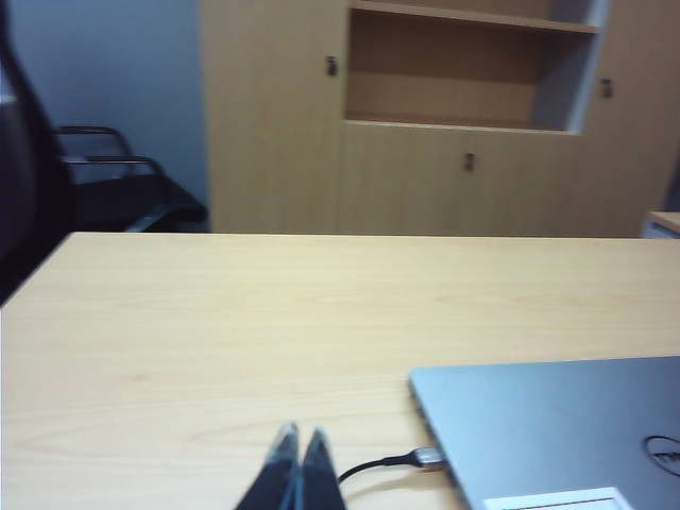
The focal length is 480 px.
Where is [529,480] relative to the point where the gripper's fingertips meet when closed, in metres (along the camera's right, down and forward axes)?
(0.124, 0.105, 0.214)

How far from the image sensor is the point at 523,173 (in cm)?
206.5

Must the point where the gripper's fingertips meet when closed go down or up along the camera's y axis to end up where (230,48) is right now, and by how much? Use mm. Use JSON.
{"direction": "up", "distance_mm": 758}

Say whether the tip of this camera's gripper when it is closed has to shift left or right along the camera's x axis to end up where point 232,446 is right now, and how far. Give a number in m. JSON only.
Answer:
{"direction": "left", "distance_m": 0.074}

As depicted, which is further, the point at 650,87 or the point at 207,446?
the point at 650,87

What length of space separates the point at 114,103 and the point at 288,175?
2.915 feet

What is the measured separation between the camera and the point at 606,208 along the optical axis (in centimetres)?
221.1

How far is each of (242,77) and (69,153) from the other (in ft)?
3.203

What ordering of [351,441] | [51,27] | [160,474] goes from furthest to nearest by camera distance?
[51,27] > [351,441] > [160,474]

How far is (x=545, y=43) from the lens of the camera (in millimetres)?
2280

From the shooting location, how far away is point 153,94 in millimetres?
2128

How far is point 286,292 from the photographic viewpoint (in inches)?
22.36

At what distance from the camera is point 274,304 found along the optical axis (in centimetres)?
54.1

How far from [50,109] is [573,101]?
88.54 inches

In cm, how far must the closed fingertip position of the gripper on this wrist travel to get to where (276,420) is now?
29.5

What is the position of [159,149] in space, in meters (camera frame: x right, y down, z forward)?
(-0.869, -0.492, 2.227)

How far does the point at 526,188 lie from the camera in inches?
82.56

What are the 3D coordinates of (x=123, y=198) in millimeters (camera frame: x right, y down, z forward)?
(-886, -229, 1906)

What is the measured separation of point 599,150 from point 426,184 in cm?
77.5

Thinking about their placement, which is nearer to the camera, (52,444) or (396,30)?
(52,444)

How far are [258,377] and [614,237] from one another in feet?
7.538

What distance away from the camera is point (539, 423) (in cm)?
35.9

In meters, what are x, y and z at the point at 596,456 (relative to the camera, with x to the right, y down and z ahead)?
(0.170, 0.137, 0.333)

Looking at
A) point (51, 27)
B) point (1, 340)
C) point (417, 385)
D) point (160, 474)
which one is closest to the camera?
point (160, 474)

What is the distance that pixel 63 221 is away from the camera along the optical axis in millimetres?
1684

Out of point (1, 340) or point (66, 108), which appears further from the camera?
point (66, 108)

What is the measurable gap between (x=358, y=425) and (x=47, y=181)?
167.2 centimetres
